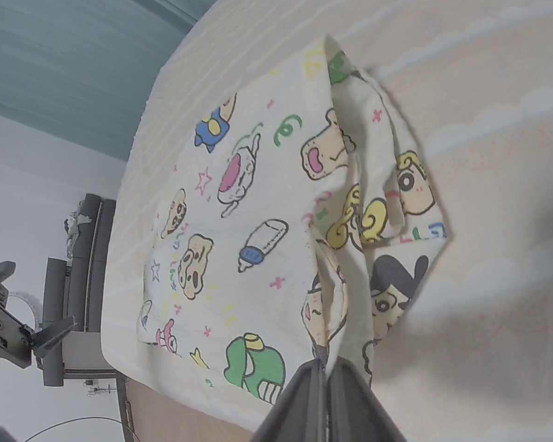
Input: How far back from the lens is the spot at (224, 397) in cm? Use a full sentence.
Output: In camera coordinates, the spot at (224, 397) has a depth of 18.2 centimetres.
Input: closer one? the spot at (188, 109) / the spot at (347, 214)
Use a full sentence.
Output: Checking the spot at (188, 109) against the spot at (347, 214), the one with less depth is the spot at (347, 214).
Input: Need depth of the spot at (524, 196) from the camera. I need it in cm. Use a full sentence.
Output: In camera coordinates, the spot at (524, 196) has a depth of 7.2 centimetres.
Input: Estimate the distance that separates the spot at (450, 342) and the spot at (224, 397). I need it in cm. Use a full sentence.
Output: In the real scene, the spot at (450, 342) and the spot at (224, 397) are separated by 19.0 centimetres, point to point.
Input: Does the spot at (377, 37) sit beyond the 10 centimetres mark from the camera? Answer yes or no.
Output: Yes
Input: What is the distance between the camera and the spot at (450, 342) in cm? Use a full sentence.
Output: The camera sees the spot at (450, 342) at a depth of 8.1 centimetres.
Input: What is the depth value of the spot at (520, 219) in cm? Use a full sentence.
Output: In camera coordinates, the spot at (520, 219) has a depth of 7.1 centimetres.
